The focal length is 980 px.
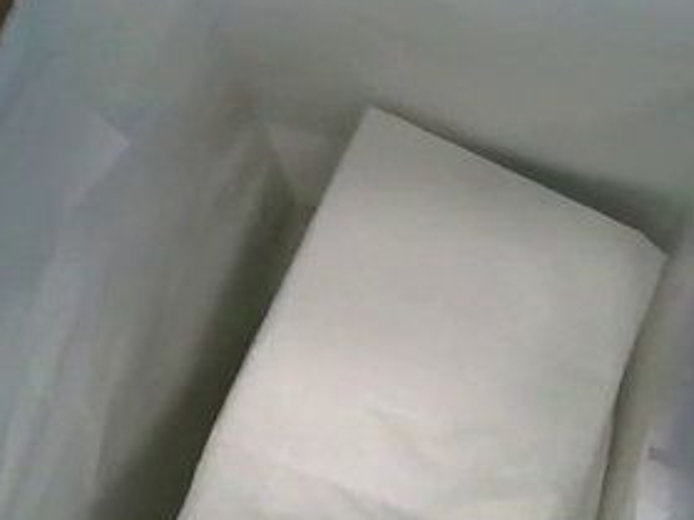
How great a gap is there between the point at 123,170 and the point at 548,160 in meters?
0.10

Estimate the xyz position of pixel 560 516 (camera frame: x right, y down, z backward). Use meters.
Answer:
(0.050, 0.061, -0.242)

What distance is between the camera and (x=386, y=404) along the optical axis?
0.24 m

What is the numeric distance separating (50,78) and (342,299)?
0.10 metres

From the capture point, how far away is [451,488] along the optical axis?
0.24 meters

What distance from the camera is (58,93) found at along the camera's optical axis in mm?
163

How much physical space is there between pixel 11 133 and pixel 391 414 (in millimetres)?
124

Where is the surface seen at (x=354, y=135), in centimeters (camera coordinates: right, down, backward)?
(0.1, -3.0, -23.9)

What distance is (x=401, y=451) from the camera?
0.24 meters

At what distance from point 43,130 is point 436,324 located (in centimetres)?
11.4

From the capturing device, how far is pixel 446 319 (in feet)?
0.80

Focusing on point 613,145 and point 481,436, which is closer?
point 613,145

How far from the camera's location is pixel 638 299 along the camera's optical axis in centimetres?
24.5

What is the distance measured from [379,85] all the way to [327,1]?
4.0 cm

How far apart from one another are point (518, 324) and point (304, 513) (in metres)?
0.07

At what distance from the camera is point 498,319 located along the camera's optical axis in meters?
0.24

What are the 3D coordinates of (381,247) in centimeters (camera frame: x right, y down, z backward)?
(0.8, -0.3, -24.1)

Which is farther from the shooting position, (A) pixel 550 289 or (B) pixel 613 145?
(A) pixel 550 289

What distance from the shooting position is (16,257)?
0.558 feet

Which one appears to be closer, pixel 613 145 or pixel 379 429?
pixel 613 145

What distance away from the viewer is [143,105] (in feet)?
0.62
